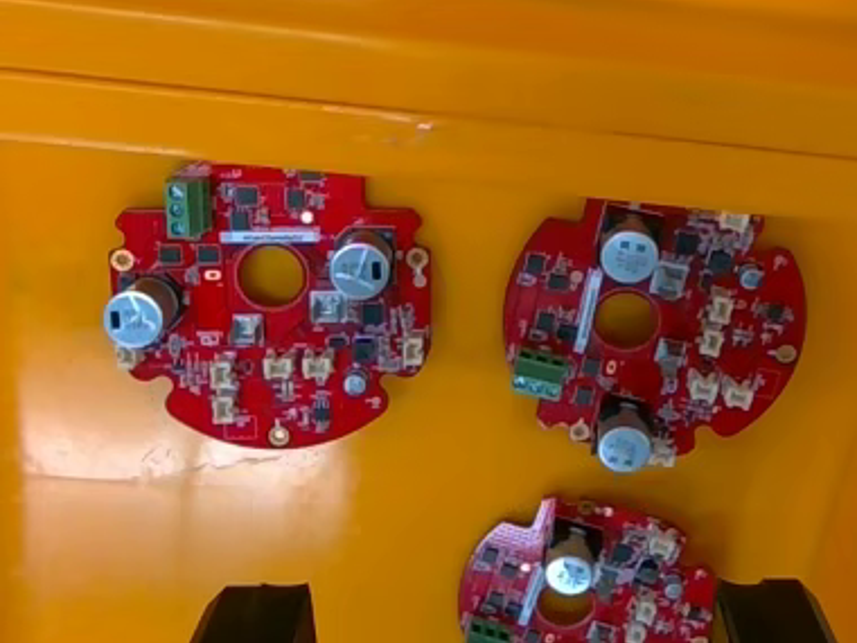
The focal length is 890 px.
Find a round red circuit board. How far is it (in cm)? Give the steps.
Location: (722, 328)
Opposite edges: (506, 322), (800, 346)
Apparent size = sqrt((800 - 506)**2 + (346 - 322)**2) = 295 px
True size ~ 9.0 cm
Distance = focal length * true size / apparent size = 890 * 9.0 / 295 = 27.2 cm
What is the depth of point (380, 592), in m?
0.312
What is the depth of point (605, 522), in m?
0.297
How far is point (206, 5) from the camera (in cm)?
18.4
